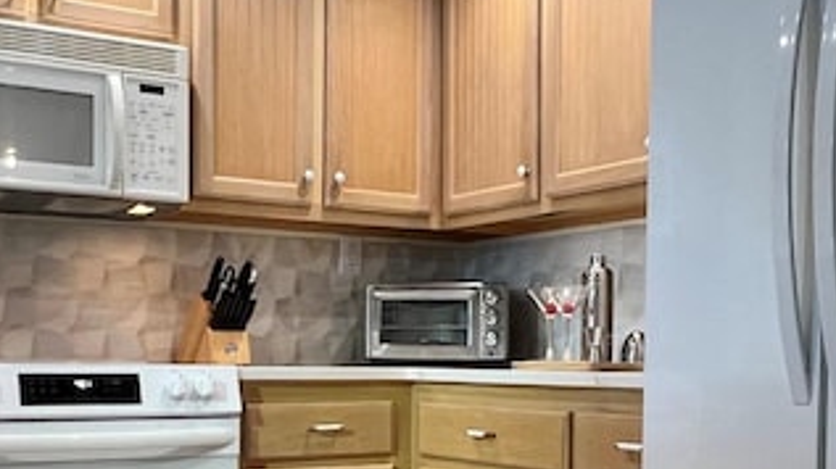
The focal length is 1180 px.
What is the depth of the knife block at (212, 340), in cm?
345.1
